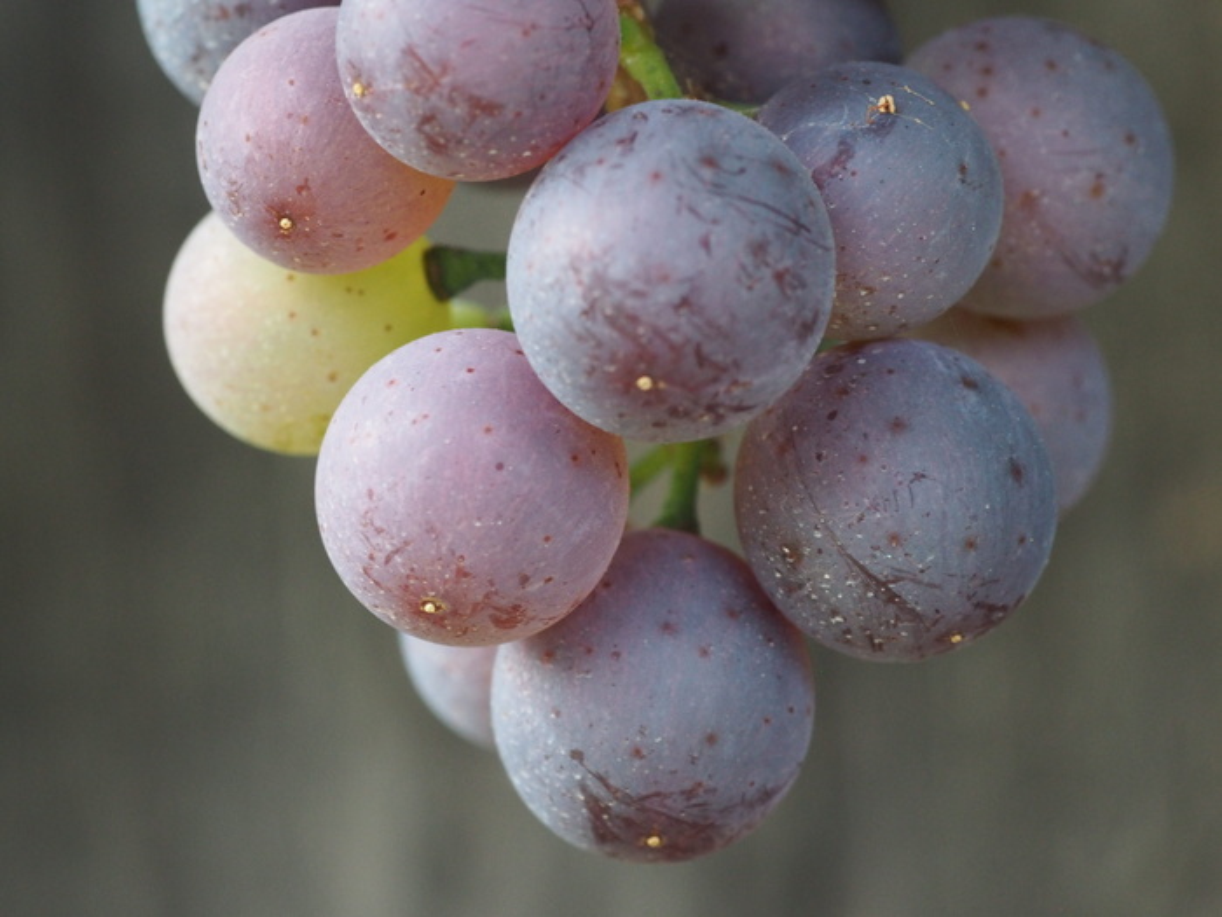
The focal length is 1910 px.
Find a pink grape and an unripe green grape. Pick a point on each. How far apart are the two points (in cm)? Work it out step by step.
Pink grape: at (466, 493), depth ≈ 7.9 cm
Unripe green grape: at (283, 332), depth ≈ 9.5 cm
Difference across the image ≈ 1.3 cm
Depth difference = 9.5 - 7.9 = 1.6 cm
Total distance = √(difference across the image² + depth difference²) = √(1.3² + 1.6²) = 2.1 cm
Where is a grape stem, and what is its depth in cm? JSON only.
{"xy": [681, 479], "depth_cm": 9.9}
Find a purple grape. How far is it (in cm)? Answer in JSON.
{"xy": [671, 271], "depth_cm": 7.4}
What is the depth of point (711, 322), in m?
0.07
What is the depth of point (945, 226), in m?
0.08
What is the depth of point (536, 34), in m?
0.08
